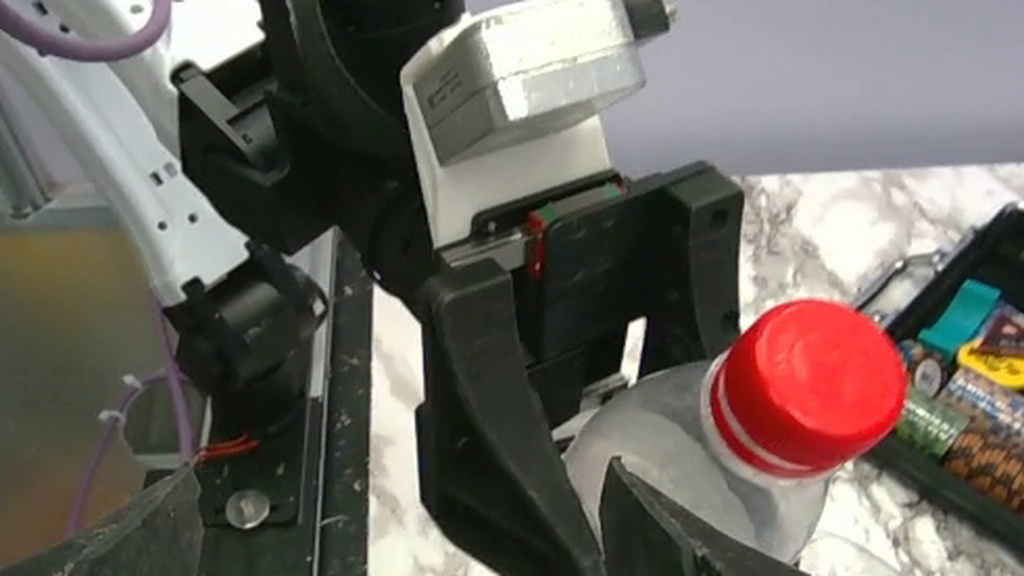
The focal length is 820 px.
Which way must the camera pan, right or left, for the red cap at (x=810, y=389) to arrive at the middle of the frame? -> right
If the robot turned its wrist camera as little as possible so that the red cap at (x=810, y=389) just slipped out of view, would it turn left or right? -> left
If a sonar at the camera pinged, whose echo would come back last, the red cap at (x=810, y=389) or the bottle at (x=829, y=558)? -> the bottle
